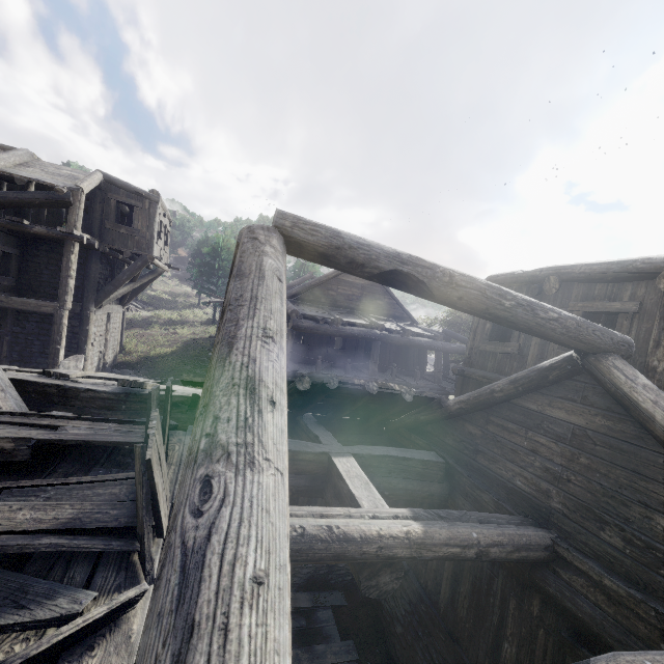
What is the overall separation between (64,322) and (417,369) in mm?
15734

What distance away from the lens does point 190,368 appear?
20.1 m

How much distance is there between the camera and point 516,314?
4094mm

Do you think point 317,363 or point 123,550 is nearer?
point 123,550

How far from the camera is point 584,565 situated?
3932 mm

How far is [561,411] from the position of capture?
4820mm

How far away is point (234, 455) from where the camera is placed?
50.8 inches

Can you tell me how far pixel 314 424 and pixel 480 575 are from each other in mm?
3847

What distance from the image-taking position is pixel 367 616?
27.3ft

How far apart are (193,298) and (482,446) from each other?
52.9m

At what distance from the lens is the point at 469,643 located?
219 inches

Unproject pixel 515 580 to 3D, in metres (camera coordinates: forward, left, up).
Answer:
(4.86, -2.68, -3.63)

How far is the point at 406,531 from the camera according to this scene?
377 centimetres

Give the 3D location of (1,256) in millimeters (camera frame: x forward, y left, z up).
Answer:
(12914, 12854, 2926)

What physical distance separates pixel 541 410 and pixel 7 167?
698 inches

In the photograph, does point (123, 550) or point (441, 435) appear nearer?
point (123, 550)

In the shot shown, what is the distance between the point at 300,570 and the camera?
8531 millimetres

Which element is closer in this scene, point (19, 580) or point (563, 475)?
point (19, 580)

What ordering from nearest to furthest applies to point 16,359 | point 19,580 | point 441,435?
point 19,580, point 441,435, point 16,359

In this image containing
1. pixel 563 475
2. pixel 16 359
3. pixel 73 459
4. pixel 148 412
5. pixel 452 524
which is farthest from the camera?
pixel 16 359

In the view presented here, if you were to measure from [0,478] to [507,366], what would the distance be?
9651mm

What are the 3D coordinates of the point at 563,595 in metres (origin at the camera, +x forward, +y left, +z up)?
(4.07, -2.84, -3.22)

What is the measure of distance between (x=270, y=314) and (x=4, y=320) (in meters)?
17.2
